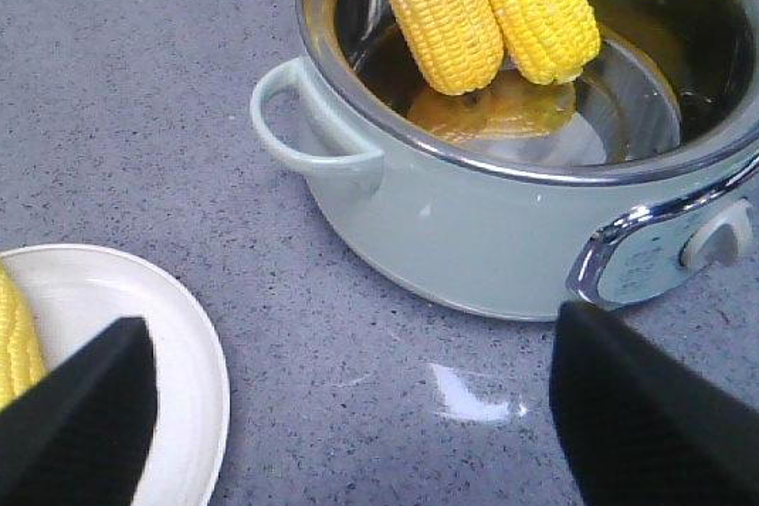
Which is closest to the gripper fingers — the pot or the white plate seen at [80, 287]?
pot

